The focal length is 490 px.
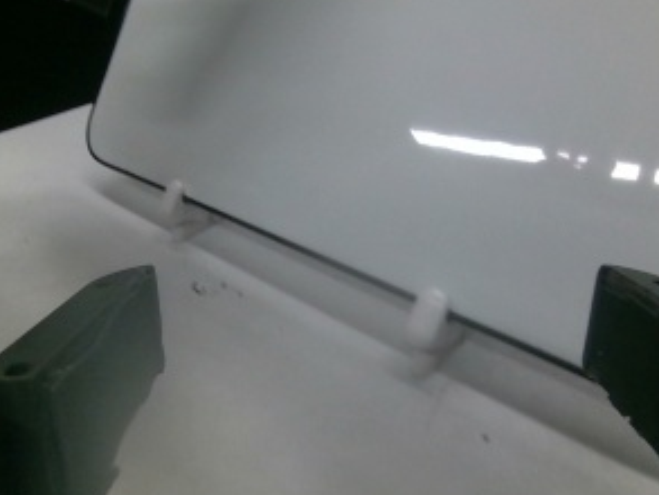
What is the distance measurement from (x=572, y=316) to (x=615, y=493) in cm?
5.6

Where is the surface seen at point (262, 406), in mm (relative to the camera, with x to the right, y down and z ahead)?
(-26, 62, 189)

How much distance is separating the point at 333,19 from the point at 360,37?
2.2 cm

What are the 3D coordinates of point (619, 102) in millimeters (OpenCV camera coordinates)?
(97, -49, 163)

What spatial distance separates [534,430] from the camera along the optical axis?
17.1 centimetres

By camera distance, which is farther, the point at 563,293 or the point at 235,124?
the point at 235,124

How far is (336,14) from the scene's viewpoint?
238 millimetres

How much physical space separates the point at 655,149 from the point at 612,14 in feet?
0.170

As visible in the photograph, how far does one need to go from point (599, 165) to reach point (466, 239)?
5.0 cm

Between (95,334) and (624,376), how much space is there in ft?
0.291

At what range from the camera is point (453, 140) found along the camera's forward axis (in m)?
0.193

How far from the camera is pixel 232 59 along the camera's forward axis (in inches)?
10.76

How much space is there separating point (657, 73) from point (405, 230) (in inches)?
3.90

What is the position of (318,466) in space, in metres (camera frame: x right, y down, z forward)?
(-0.004, 0.076, 0.167)

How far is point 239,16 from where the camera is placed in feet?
0.909

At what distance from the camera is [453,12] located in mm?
203

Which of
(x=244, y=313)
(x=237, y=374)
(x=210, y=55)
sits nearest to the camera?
(x=237, y=374)

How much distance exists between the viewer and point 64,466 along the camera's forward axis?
6.1cm

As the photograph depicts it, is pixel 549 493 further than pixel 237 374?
No

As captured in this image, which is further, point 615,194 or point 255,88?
point 255,88

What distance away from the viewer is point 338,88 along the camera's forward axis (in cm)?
22.8

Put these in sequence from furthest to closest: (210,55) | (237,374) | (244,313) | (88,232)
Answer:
(88,232) → (210,55) → (244,313) → (237,374)

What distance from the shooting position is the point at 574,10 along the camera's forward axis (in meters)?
0.177
